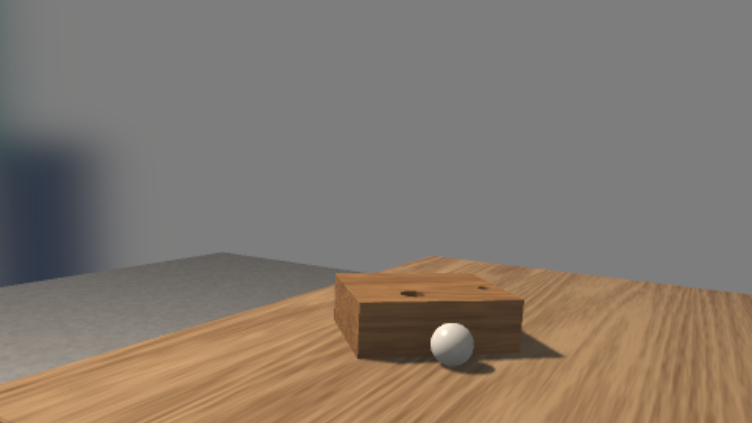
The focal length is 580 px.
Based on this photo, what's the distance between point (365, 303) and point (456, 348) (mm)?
93
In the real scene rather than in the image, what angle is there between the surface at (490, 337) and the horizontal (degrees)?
90
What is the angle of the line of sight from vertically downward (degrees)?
85
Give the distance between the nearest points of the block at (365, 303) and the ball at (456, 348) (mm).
6
